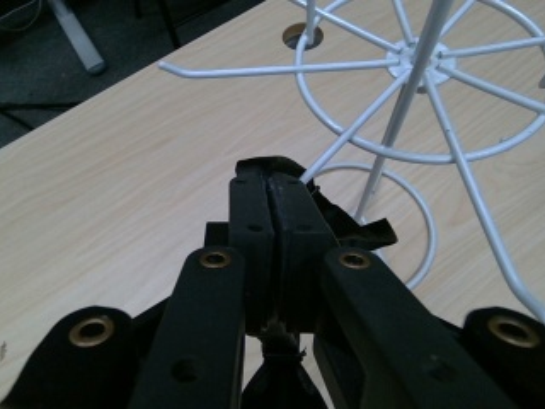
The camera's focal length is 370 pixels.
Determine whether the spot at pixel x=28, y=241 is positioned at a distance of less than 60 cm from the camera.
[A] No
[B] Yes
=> [B] Yes
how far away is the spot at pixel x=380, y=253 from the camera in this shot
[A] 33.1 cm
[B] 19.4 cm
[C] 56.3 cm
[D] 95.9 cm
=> [A] 33.1 cm
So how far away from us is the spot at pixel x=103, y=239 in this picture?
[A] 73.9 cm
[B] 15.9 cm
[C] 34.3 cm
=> [C] 34.3 cm
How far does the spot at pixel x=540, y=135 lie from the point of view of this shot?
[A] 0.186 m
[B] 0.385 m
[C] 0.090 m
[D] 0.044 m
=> [B] 0.385 m
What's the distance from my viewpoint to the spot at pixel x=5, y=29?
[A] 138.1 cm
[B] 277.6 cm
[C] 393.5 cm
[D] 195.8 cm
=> [A] 138.1 cm
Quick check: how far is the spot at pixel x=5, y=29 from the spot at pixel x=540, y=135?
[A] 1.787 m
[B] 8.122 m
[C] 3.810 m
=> [A] 1.787 m
